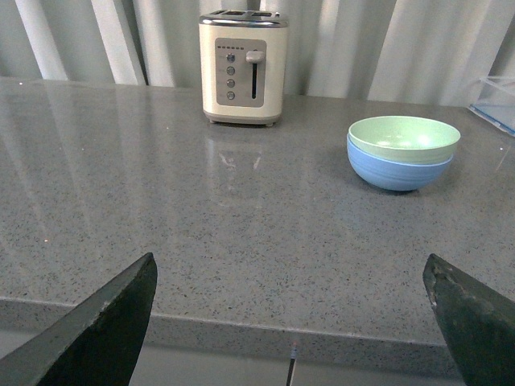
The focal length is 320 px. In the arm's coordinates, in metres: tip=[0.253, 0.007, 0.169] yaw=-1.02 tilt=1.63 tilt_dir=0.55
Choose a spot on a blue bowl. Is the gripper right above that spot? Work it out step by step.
Blue bowl: pixel (383, 173)
Where the gripper would land: below the image
Error right in the image ≈ 0.149 m
Error up in the image ≈ 0.283 m
Image right, in the arm's axes = (cos(yaw), sin(yaw)) = (cos(-1.02), sin(-1.02)) = (0.523, -0.852)
Image up, in the arm's axes = (-sin(yaw), cos(yaw)) = (0.852, 0.523)
Move = error right × image right + error up × image up = 0.149 × (0.523, -0.852) + 0.283 × (0.852, 0.523) = (0.319, 0.021) m
Goal = tip + move = (0.253, 0.007) + (0.319, 0.021) = (0.572, 0.028) m
Length of the move = √(0.319² + 0.021²) = 0.320 m
Lined up (within 0.02 m)? 0.320 ≥ 0.02, so no
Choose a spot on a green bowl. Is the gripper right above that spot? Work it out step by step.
Green bowl: pixel (408, 140)
Where the gripper would land: below the image
Error right in the image ≈ 0.212 m
Error up in the image ≈ 0.368 m
Image right, in the arm's axes = (cos(yaw), sin(yaw)) = (cos(-1.02), sin(-1.02)) = (0.523, -0.852)
Image up, in the arm's axes = (-sin(yaw), cos(yaw)) = (0.852, 0.523)
Move = error right × image right + error up × image up = 0.212 × (0.523, -0.852) + 0.368 × (0.852, 0.523) = (0.424, 0.012) m
Goal = tip + move = (0.253, 0.007) + (0.424, 0.012) = (0.677, 0.019) m
Length of the move = √(0.424² + 0.012²) = 0.424 m
Lined up (within 0.02 m)? 0.424 ≥ 0.02, so no
